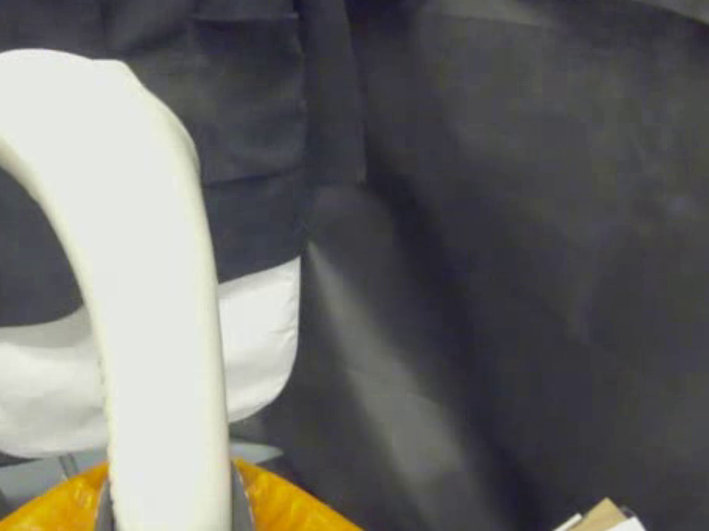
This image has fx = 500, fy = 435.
estimated depth of point (488, 3) ... 19.4 inches.
the white shirt near (44, 385) ↔ point (488, 3) distance ... 25.3 inches.
closer one (the white shirt near (44, 385), the dark jacket near (66, 2)) ... The dark jacket.
